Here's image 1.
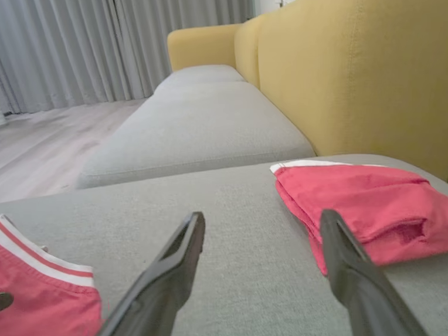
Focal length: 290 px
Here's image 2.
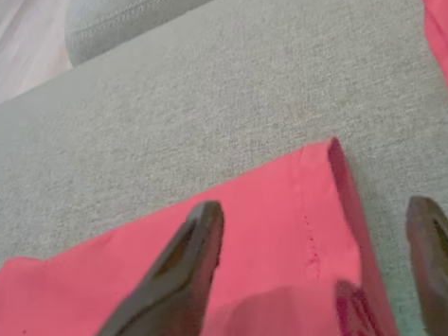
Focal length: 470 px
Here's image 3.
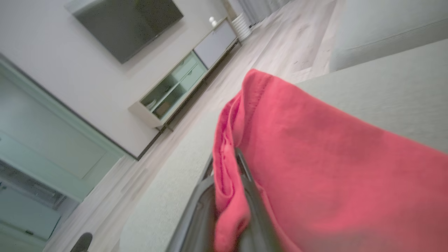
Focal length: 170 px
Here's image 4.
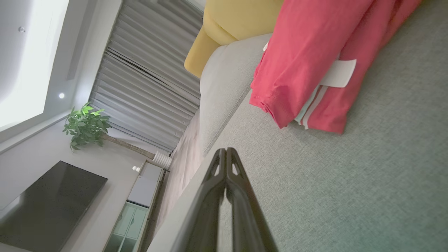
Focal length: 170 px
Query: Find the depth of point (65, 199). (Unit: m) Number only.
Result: 2.08
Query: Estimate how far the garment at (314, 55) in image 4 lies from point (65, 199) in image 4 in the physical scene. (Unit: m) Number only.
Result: 2.94
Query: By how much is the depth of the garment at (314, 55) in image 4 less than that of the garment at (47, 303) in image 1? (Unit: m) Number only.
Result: 0.03
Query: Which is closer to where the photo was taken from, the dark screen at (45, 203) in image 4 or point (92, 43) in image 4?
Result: dark screen at (45, 203) in image 4
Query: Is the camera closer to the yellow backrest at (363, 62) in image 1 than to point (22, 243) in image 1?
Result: No
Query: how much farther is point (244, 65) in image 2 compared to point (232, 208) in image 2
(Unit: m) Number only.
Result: 0.08
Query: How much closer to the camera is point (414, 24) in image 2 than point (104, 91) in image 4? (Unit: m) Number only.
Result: 3.30
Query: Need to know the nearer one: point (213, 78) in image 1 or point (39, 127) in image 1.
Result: point (213, 78) in image 1
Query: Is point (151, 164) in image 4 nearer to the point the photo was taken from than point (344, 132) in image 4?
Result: No
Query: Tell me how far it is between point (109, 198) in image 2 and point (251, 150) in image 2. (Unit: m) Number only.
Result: 0.07
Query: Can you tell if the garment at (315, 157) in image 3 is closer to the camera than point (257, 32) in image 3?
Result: Yes
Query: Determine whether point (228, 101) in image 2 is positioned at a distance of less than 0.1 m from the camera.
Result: No
